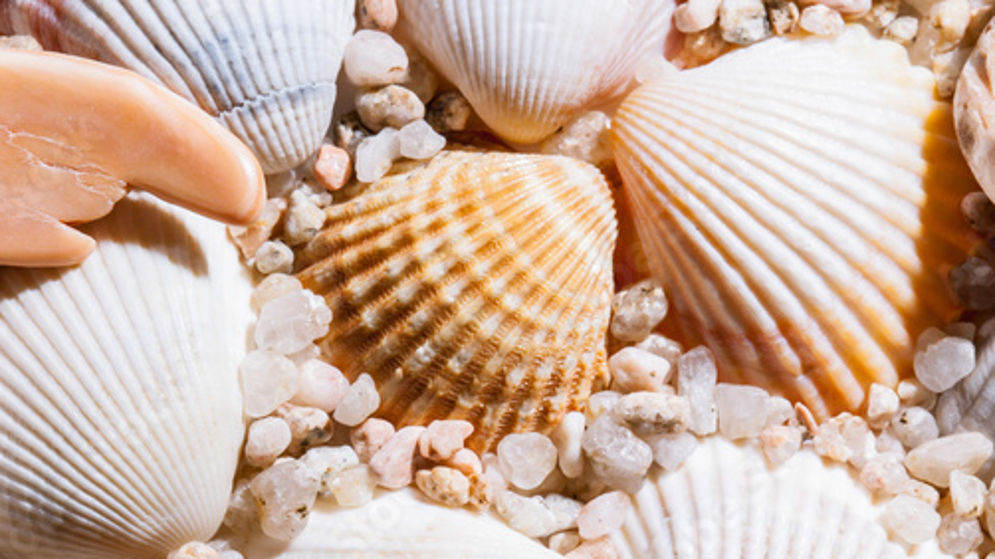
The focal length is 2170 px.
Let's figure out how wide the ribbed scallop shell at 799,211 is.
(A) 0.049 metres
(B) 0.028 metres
B

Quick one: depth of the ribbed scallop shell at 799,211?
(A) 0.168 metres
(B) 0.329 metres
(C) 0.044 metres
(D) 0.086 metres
A

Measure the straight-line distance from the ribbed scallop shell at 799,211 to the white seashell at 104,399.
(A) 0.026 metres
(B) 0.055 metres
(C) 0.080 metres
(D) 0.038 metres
B

